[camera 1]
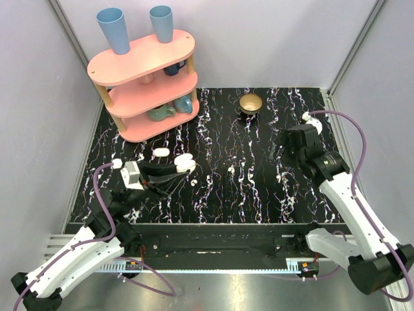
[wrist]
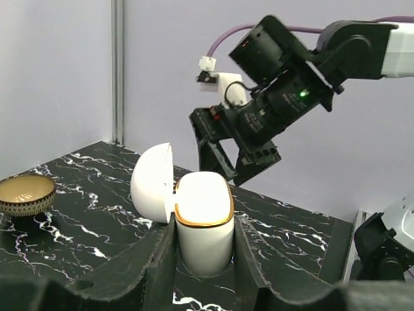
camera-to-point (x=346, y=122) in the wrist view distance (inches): 30.7
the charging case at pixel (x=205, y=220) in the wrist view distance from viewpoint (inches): 4.7
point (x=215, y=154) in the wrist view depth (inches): 17.4
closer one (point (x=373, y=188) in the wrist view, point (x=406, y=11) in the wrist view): point (x=406, y=11) in the wrist view
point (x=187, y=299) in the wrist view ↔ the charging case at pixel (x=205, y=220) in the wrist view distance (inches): 17.6
